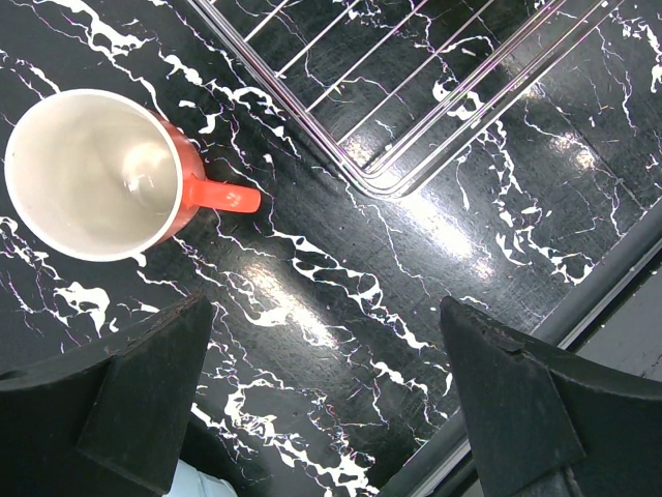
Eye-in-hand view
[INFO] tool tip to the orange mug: 7.9 inches
